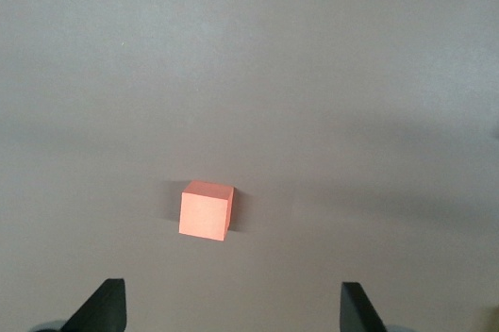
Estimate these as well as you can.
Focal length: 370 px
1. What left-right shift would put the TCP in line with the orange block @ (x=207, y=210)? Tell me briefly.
Probably 2 in to the left.
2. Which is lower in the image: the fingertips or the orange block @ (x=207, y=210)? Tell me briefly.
The fingertips are lower in the image.
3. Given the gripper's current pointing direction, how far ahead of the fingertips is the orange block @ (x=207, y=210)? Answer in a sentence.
That'd be 13 in.
